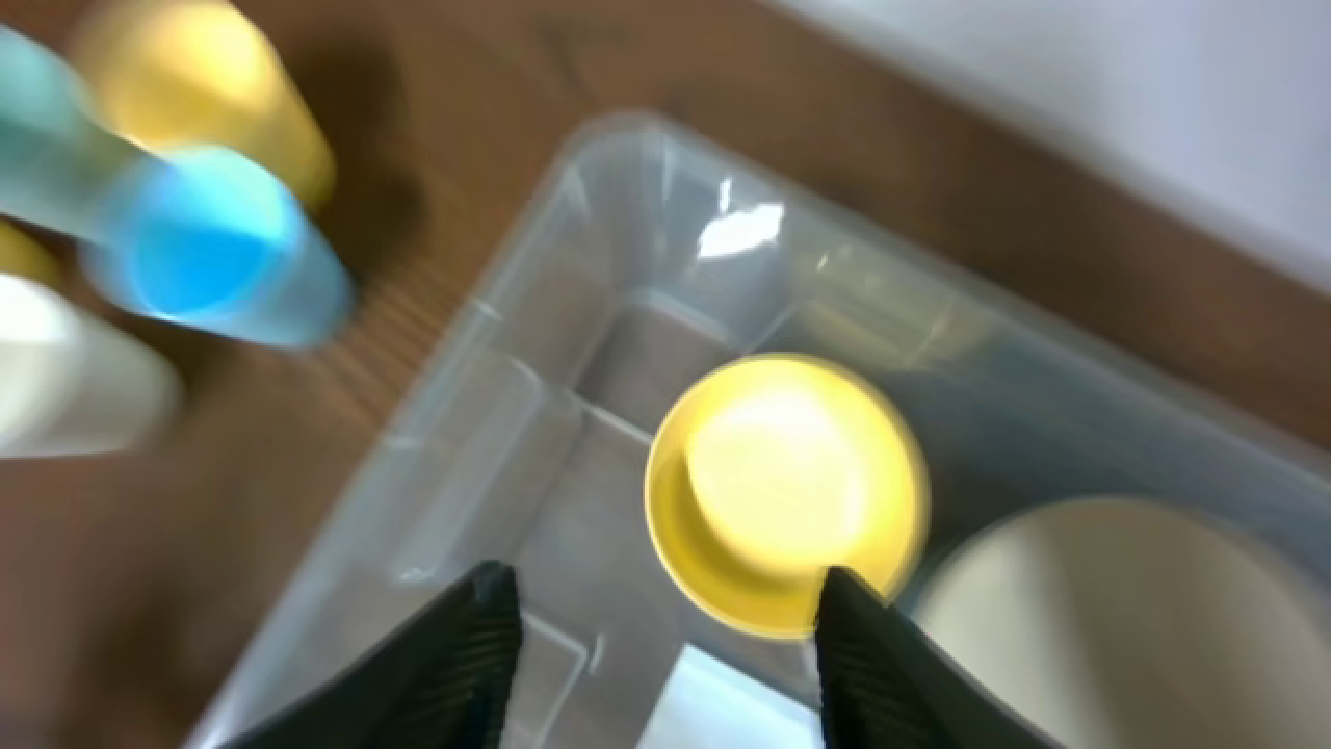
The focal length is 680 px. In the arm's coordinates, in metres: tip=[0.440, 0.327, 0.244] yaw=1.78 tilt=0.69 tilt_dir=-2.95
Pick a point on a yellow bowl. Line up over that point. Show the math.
Yellow bowl: pixel (787, 479)
Spot straight below the gripper: (652, 573)
Gap right in the image ≈ 0.060 m
Gap up in the image ≈ 0.042 m
Image right, in the arm's axes = (cos(yaw), sin(yaw)) = (cos(1.78), sin(1.78)) = (-0.208, 0.978)
Image up, in the arm's axes = (-sin(yaw), cos(yaw)) = (-0.978, -0.208)
Move = gap right × image right + gap up × image up = 0.060 × (-0.208, 0.978) + 0.042 × (-0.978, -0.208) = (-0.054, 0.050) m
Goal = tip + move = (0.440, 0.327) + (-0.054, 0.050) = (0.386, 0.377) m
Distance to move = √((-0.054)² + 0.050²) = 0.074 m
Already lined up (within 0.02 m)? 0.074 ≥ 0.02, so no
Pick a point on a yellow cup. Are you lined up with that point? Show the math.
Yellow cup: pixel (177, 63)
Spot straight below the gripper: (652, 573)
Gap right in the image ≈ -0.227 m
Gap up in the image ≈ 0.229 m
Image right, in the arm's axes = (cos(yaw), sin(yaw)) = (cos(1.78), sin(1.78)) = (-0.208, 0.978)
Image up, in the arm's axes = (-sin(yaw), cos(yaw)) = (-0.978, -0.208)
Move = gap right × image right + gap up × image up = -0.227 × (-0.208, 0.978) + 0.229 × (-0.978, -0.208) = (-0.177, -0.270) m
Goal = tip + move = (0.440, 0.327) + (-0.177, -0.270) = (0.263, 0.057) m
Distance to move = √((-0.177)² + (-0.270)²) = 0.323 m
Lined up (within 0.02 m)? 0.323 ≥ 0.02, so no
